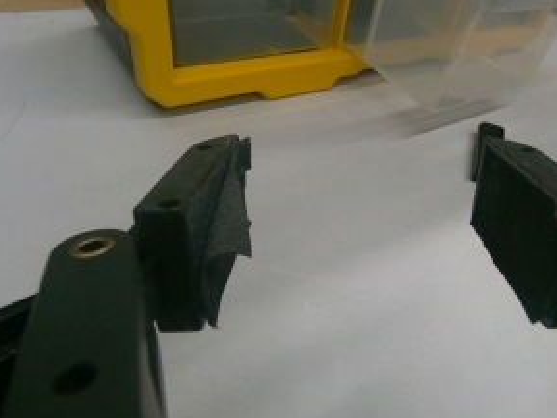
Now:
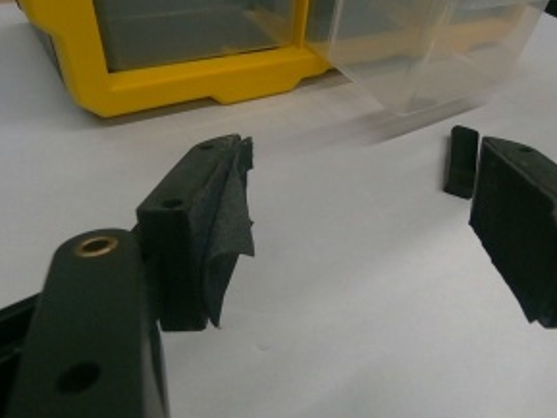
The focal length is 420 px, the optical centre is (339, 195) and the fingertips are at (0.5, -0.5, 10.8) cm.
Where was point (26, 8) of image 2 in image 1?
[111, 7]
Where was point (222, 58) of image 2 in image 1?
[268, 58]
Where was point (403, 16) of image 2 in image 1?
[434, 22]
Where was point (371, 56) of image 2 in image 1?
[404, 58]
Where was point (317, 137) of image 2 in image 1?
[353, 130]
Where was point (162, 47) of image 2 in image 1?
[218, 46]
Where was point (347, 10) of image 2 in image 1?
[384, 15]
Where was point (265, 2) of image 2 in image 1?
[305, 8]
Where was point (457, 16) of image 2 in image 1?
[486, 20]
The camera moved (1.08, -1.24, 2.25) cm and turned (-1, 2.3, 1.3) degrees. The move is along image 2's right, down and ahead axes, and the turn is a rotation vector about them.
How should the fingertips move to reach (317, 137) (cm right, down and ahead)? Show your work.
Match in image 1: (353, 130)
Lens distortion: small
Without the rotation = (353, 130) rotated by (1, -2.3, -1.3) degrees = (335, 122)
Parallax in x = 335 - 317 = 18 px
Pixels from centre = 335 - 339 = -4 px
Depth = (focal length * move right - pixels from centre * move ahead) / parallax = (420 * 1.08 - (-4) * 2.25) / 18 = (453.6 - (-9)) / 18 = 462.6 / 18 = 25.7 cm
Right of the camera = (x - centre x) * depth / focal length = (317 - 339) * 25.7 / 420 = -1.3 cm
Down from the camera = (y - centre y) * depth / focal length = (137 - 195) * 25.7 / 420 = -3.5 cm
Offset = (right, down, depth) - fingertips = (-1.3, -3.5, 25.7) - (0.5, -0.5, 10.8) = (-1.8, -3.0, 14.9) cm
Between the fingers? no
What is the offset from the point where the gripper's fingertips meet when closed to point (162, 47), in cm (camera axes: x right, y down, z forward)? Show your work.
Match in image 1: (218, 46)
Lens distortion: small
Without the rotation = (218, 46) rotated by (1, -2.3, -1.3) degrees = (195, 39)
Parallax in x = 195 - 162 = 33 px
Pixels from centre = 195 - 339 = -144 px
Depth = (focal length * move right - pixels from centre * move ahead) / parallax = (420 * 1.08 - (-144) * 2.25) / 33 = (453.6 - (-324)) / 33 = 777.6 / 33 = 23.6 cm
Right of the camera = (x - centre x) * depth / focal length = (162 - 339) * 23.6 / 420 = -9.9 cm
Down from the camera = (y - centre y) * depth / focal length = (47 - 195) * 23.6 / 420 = -8.3 cm
Offset = (right, down, depth) - fingertips = (-9.9, -8.3, 23.6) - (0.5, -0.5, 10.8) = (-10.4, -7.8, 12.8) cm
Between the fingers? no
